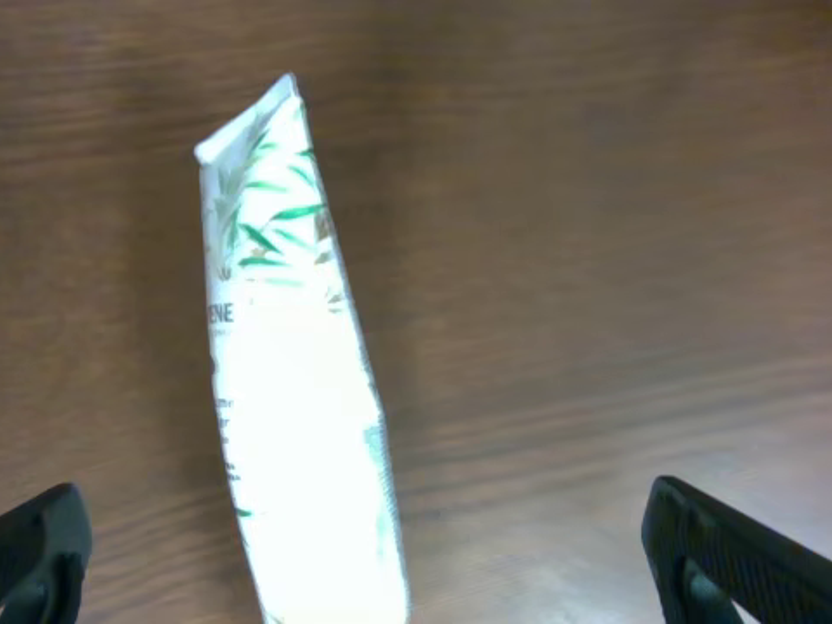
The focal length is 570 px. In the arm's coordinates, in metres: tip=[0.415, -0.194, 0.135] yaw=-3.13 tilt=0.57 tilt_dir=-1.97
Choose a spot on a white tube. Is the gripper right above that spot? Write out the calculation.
White tube: pixel (297, 404)
Where the gripper would land: (299, 434)
Offset right in the image ~ -0.001 m
Offset up in the image ~ 0.009 m
Image right, in the arm's axes = (cos(yaw), sin(yaw)) = (cos(-3.13), sin(-3.13)) = (-1.000, -0.012)
Image up, in the arm's axes = (-sin(yaw), cos(yaw)) = (0.012, -1.000)
Move = offset right * image right + offset up * image up = -0.001 * (-1.000, -0.012) + 0.009 * (0.012, -1.000) = (0.001, -0.009) m
New position = tip + move = (0.415, -0.194) + (0.001, -0.009) = (0.416, -0.203) m
Length of the move = sqrt(0.001**2 + (-0.009)**2) = 0.009 m
Lined up (within 0.02 m)? 0.009 < 0.02, so yes
